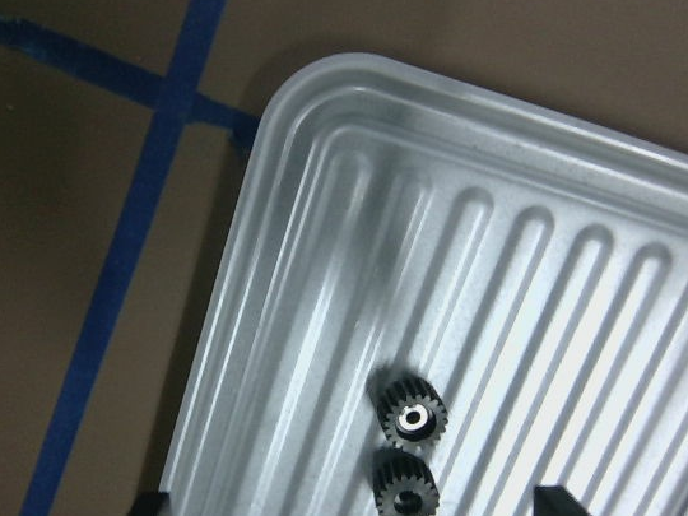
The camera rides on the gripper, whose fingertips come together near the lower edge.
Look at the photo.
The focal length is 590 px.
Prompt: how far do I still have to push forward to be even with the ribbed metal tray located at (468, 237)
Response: That'd be 36 mm.

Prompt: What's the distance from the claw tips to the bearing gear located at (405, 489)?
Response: Close to 45 mm.

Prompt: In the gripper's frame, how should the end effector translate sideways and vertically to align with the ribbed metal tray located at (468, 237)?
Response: Move the gripper 40 mm to the right and 71 mm up.

